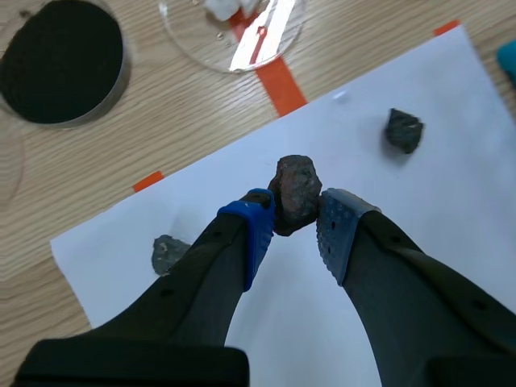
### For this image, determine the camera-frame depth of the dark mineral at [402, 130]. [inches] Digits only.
7.3

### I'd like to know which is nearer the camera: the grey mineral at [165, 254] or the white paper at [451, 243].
grey mineral

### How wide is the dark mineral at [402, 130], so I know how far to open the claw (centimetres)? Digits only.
2.1

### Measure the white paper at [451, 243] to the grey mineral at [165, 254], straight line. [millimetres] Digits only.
176

